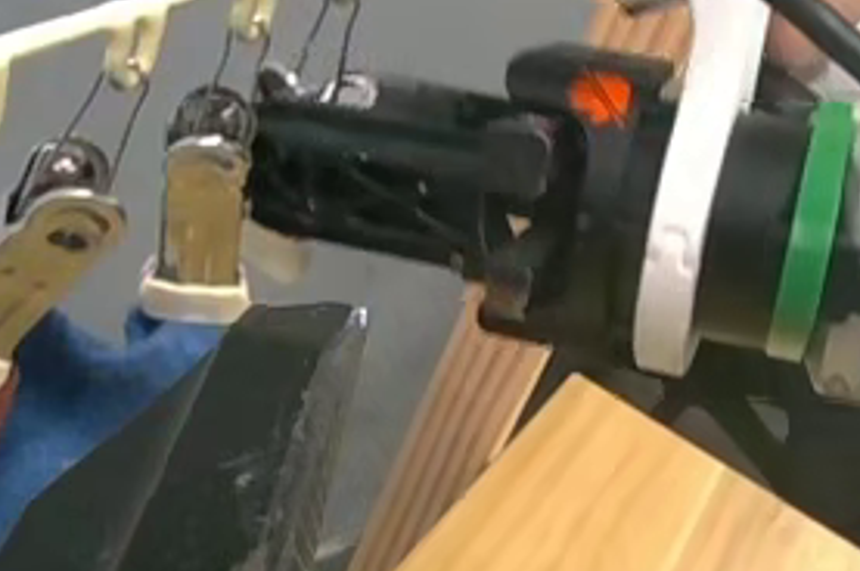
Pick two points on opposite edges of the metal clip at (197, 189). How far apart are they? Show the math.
Actual size ≈ 4.2 cm
Opposite edges: (193, 321), (201, 89)
Size in pixels = √((201 - 193)² + (321 - 89)²) = 232 px
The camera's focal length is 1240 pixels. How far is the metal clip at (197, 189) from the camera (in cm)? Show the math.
Distance = focal length · actual size / size in pixels = 1240 · 4.2 / 232 = 22.4 cm
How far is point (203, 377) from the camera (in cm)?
7.8
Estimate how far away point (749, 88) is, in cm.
23.5
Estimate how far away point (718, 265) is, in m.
0.228
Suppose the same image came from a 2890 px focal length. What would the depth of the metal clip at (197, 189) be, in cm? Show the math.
Distance = focal length · actual size / size in pixels = 2890 · 4.2 / 232 = 52.3 cm
